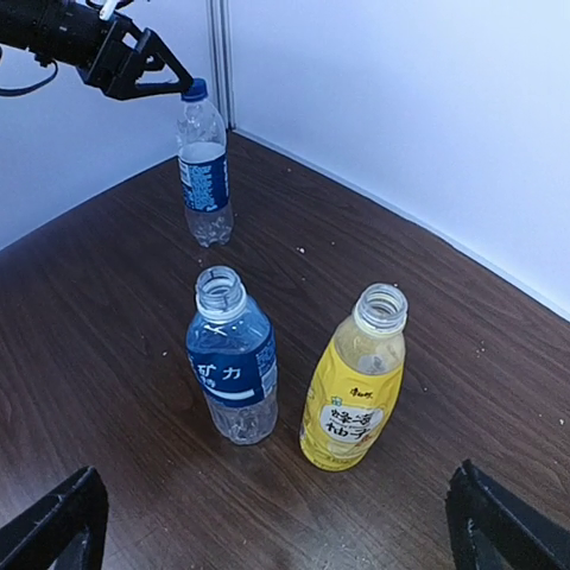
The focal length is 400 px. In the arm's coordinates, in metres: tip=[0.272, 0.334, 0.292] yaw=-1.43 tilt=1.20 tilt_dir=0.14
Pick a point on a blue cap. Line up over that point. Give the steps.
Blue cap: pixel (201, 94)
Spot straight below the gripper: below the image
Offset right in the image ≈ -0.079 m
Offset up in the image ≈ 0.413 m
Image right, in the arm's axes = (cos(yaw), sin(yaw)) = (cos(-1.43), sin(-1.43)) = (0.140, -0.990)
Image up, in the arm's axes = (-sin(yaw), cos(yaw)) = (0.990, 0.140)
Move = offset right · image right + offset up · image up = -0.079 · (0.140, -0.990) + 0.413 · (0.990, 0.140) = (0.398, 0.136) m
Target = tip + move = (0.272, 0.334) + (0.398, 0.136) = (0.670, 0.470) m
Length of the move = √(0.398² + 0.136²) = 0.421 m
Lined up before the move (within 0.02 m)? 0.421 ≥ 0.02, so no
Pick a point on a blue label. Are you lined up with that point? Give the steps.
Blue label: pixel (238, 380)
Spot straight below the gripper: below the image
Offset right in the image ≈ -0.028 m
Offset up in the image ≈ 0.117 m
Image right, in the arm's axes = (cos(yaw), sin(yaw)) = (cos(-1.43), sin(-1.43)) = (0.140, -0.990)
Image up, in the arm's axes = (-sin(yaw), cos(yaw)) = (0.990, 0.140)
Move = offset right · image right + offset up · image up = -0.028 · (0.140, -0.990) + 0.117 · (0.990, 0.140) = (0.112, 0.044) m
Target = tip + move = (0.272, 0.334) + (0.112, 0.044) = (0.384, 0.378) m
Length of the move = √(0.112² + 0.044²) = 0.120 m
Lined up (within 0.02 m)? 0.120 ≥ 0.02, so no
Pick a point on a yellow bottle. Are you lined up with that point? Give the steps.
Yellow bottle: pixel (354, 391)
Spot straight below the gripper: below the image
Offset right in the image ≈ 0.048 m
Offset up in the image ≈ 0.099 m
Image right, in the arm's axes = (cos(yaw), sin(yaw)) = (cos(-1.43), sin(-1.43)) = (0.140, -0.990)
Image up, in the arm's axes = (-sin(yaw), cos(yaw)) = (0.990, 0.140)
Move = offset right · image right + offset up · image up = 0.048 · (0.140, -0.990) + 0.099 · (0.990, 0.140) = (0.105, -0.034) m
Target = tip + move = (0.272, 0.334) + (0.105, -0.034) = (0.377, 0.300) m
Length of the move = √(0.105² + (-0.034)²) = 0.110 m
Lined up (within 0.02 m)? 0.110 ≥ 0.02, so no
